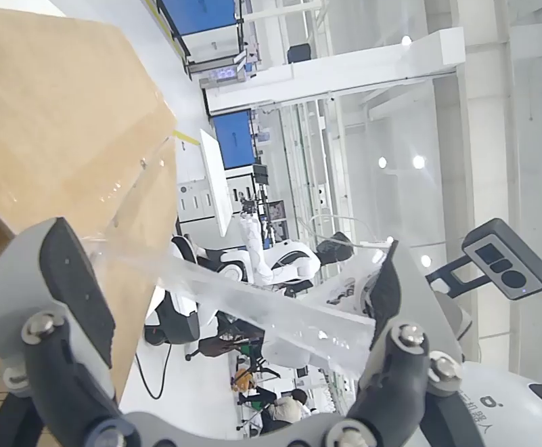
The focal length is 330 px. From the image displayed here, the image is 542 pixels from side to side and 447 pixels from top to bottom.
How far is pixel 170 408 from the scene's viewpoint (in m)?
2.418

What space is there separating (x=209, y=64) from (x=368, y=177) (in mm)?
3880

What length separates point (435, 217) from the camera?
22.533 feet

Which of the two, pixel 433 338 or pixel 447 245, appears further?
pixel 447 245

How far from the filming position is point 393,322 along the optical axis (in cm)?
9.0

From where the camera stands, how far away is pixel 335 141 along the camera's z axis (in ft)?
23.045

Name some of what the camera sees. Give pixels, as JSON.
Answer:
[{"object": "tape strip", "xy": [265, 312]}]

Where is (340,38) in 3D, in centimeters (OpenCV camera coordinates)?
(134.3, -363.7, 649.9)

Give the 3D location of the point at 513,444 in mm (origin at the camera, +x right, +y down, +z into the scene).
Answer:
(270, 246, 361)

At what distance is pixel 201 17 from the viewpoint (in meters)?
4.473

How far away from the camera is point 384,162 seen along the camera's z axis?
6879 millimetres

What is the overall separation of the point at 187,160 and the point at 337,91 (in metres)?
3.495

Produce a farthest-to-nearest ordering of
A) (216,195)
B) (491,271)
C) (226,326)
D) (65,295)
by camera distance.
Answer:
(226,326), (216,195), (491,271), (65,295)

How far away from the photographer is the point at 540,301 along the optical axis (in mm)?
5893

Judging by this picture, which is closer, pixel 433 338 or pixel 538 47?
pixel 433 338

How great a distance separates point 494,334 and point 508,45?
5.280 m

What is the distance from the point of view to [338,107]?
268.06 inches

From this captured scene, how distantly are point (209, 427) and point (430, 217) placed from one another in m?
5.703
